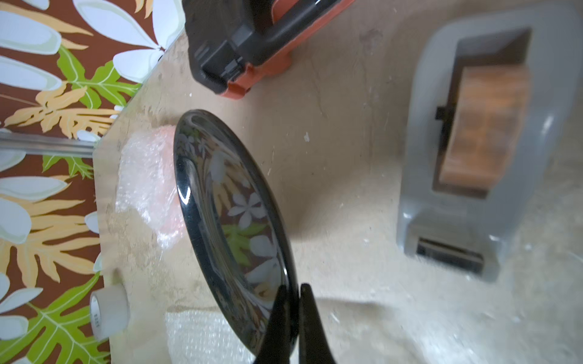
The answer for where the grey tape dispenser at (473,150) is vertically in the image relative to the tape roll at (109,310) is up.
Along the camera's depth axis, the tape roll at (109,310) relative to the grey tape dispenser at (473,150) is farther.
In this picture, the grey tape dispenser at (473,150) is positioned, with respect to the tape roll at (109,310), to the right.
